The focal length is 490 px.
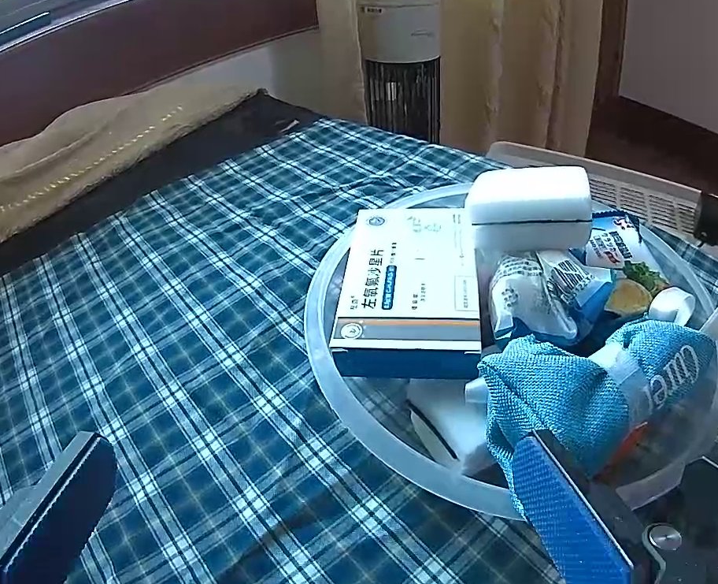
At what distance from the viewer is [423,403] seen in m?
0.207

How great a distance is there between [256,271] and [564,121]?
1.203m

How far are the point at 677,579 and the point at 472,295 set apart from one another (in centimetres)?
16.5

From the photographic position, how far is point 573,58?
1101mm

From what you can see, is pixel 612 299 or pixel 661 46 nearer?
pixel 612 299

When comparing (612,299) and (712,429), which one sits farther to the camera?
(612,299)

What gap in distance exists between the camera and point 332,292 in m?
0.249

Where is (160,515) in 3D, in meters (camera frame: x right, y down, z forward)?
(-0.089, 0.102, 0.191)

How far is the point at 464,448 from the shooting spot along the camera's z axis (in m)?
0.184

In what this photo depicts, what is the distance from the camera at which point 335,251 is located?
0.891 feet

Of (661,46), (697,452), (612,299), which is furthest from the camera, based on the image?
(661,46)

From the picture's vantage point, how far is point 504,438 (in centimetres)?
15.9

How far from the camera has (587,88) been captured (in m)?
1.164

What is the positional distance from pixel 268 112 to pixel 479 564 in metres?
0.503

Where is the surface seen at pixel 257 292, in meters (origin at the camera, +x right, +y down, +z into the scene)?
(-0.063, 0.001, 0.296)

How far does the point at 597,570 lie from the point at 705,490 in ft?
0.240

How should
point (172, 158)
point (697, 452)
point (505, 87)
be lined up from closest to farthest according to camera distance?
point (697, 452), point (172, 158), point (505, 87)

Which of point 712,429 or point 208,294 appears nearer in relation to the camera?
point 712,429

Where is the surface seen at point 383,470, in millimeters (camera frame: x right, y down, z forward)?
(12, 80, 207)

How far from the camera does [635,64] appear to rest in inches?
78.48

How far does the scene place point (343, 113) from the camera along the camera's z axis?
650mm

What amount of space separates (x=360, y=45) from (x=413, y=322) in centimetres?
50.9

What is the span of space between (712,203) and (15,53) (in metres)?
0.846
